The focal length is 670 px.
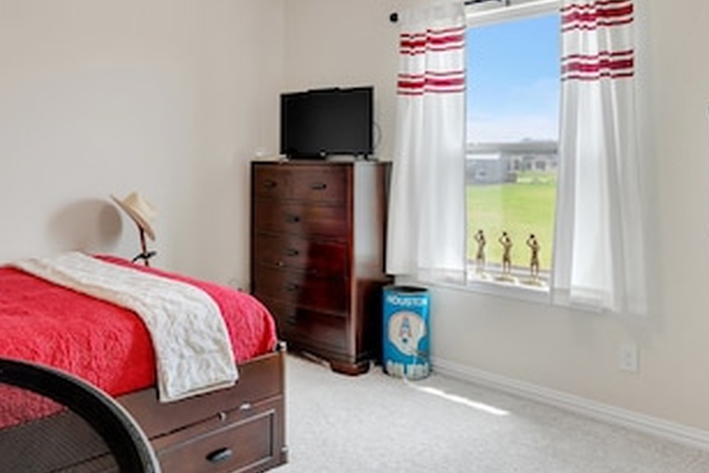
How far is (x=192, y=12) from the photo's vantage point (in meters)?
4.16

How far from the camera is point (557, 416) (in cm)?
364

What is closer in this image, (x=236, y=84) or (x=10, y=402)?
(x=10, y=402)

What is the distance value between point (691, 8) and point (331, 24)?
82.3 inches

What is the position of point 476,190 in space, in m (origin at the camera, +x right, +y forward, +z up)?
(0.65, 4.02, 0.28)

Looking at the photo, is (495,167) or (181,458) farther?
(495,167)

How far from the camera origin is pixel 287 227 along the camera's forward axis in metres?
4.29

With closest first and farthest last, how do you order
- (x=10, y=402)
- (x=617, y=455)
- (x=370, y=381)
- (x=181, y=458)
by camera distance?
(x=10, y=402) < (x=181, y=458) < (x=617, y=455) < (x=370, y=381)

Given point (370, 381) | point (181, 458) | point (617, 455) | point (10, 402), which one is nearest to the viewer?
point (10, 402)

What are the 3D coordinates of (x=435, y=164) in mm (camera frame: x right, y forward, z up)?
(423, 3936, 414)

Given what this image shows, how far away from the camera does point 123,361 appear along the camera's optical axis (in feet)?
7.41

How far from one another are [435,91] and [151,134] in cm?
171

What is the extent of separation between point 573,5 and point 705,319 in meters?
1.52

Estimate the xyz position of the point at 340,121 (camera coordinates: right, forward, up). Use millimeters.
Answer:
(-104, 4267, 734)

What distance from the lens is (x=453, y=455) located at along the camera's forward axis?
3.07 meters

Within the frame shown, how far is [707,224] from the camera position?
3.31m

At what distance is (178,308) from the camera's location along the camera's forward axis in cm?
246

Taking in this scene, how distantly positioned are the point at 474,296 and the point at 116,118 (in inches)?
90.4

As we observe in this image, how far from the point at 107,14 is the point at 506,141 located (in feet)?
7.85

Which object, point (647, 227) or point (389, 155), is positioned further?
point (389, 155)

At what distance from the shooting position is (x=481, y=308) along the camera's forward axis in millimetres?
4000

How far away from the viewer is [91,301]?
252cm

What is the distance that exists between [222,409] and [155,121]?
6.92ft
